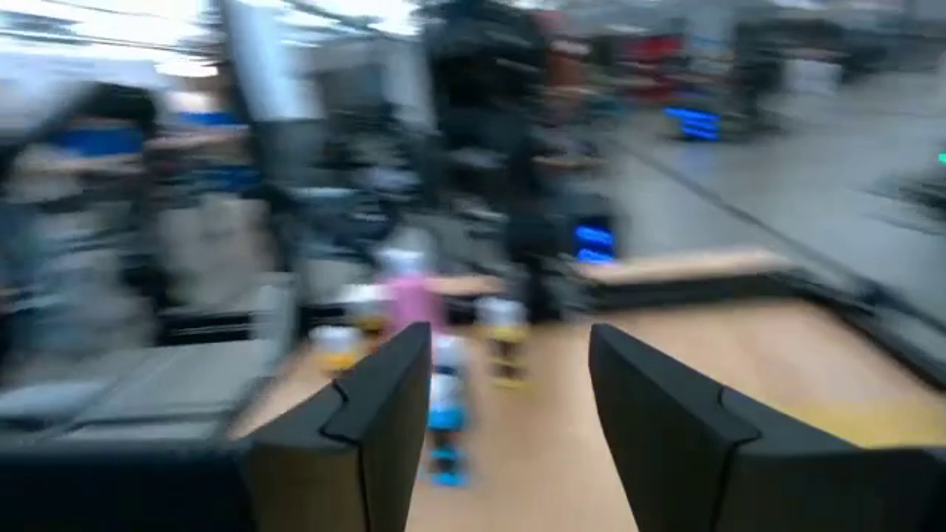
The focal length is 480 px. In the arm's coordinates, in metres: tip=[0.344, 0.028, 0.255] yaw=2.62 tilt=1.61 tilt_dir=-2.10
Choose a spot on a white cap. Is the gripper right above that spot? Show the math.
White cap: pixel (333, 339)
Spot straight below the gripper: below the picture
Offset right in the picture: about -0.181 m
Offset up in the picture: about 0.364 m
Picture right, in the arm's axes = (cos(yaw), sin(yaw)) = (cos(2.62), sin(2.62)) = (-0.867, 0.498)
Picture up, in the arm's axes = (-sin(yaw), cos(yaw)) = (-0.498, -0.867)
Move = offset right * picture right + offset up * picture up = -0.181 * (-0.867, 0.498) + 0.364 * (-0.498, -0.867) = (-0.024, -0.406) m
Goal = tip + move = (0.344, 0.028) + (-0.024, -0.406) = (0.320, -0.378) m
Distance to move = sqrt((-0.024)^2 + (-0.406)^2) = 0.407 m
Lined up (within 0.02 m)? 0.407 >= 0.02, so no
